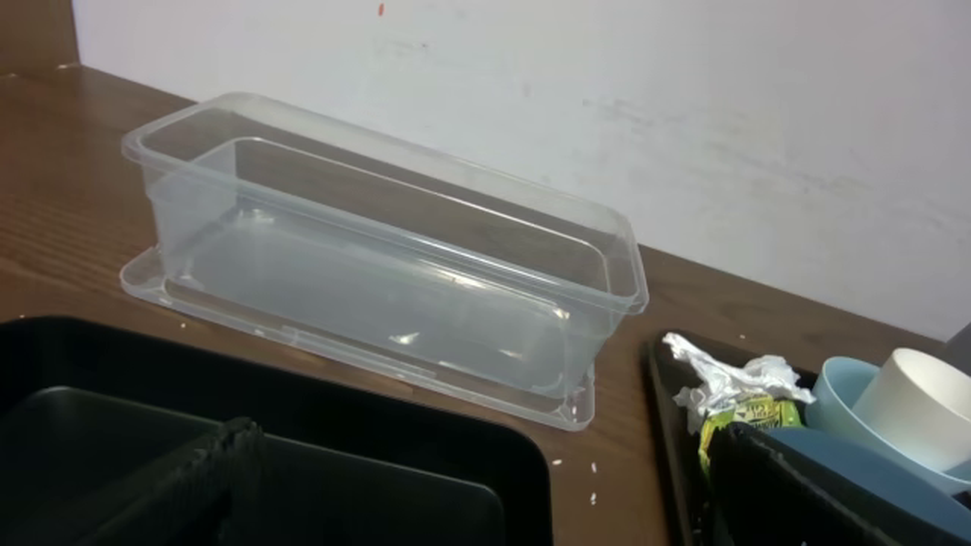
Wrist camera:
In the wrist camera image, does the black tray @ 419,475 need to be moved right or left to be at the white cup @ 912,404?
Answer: right
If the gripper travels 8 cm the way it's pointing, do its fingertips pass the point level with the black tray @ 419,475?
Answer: No
